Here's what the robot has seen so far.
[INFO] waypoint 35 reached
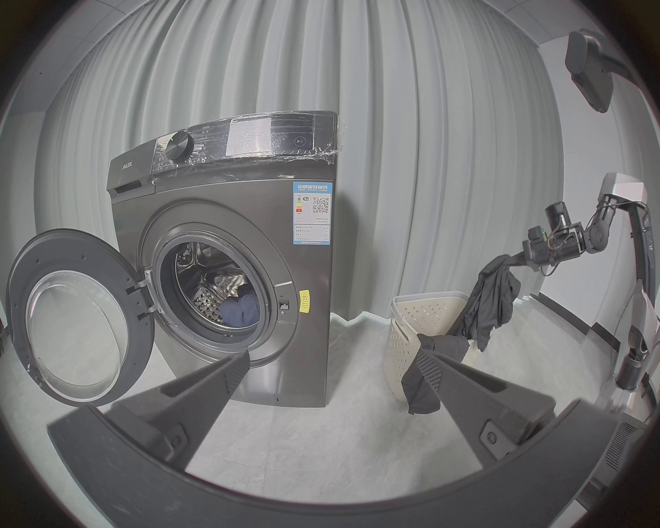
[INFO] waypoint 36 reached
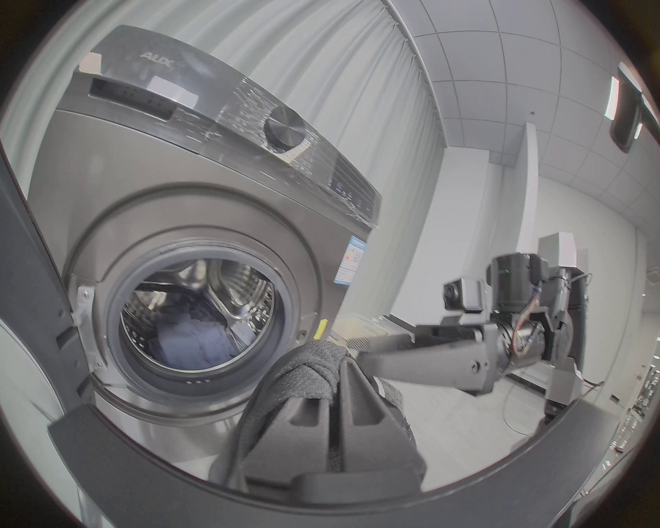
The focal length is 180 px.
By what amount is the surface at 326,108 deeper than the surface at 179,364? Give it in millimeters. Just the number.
472
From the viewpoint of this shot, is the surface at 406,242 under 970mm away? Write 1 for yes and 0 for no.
0
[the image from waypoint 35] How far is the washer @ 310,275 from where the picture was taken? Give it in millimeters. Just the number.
347
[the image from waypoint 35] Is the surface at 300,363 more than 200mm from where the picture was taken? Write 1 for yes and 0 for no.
1
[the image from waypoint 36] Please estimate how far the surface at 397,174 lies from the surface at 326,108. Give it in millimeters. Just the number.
914
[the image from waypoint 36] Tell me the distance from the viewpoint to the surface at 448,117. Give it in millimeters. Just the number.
1697
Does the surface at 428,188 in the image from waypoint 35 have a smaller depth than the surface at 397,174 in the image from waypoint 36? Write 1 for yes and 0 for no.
1
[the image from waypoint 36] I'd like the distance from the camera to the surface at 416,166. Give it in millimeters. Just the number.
1669
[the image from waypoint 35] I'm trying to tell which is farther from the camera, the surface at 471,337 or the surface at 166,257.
surface at 471,337
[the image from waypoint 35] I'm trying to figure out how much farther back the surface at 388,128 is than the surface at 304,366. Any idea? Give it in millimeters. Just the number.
290
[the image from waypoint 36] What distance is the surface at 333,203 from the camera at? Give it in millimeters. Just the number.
311
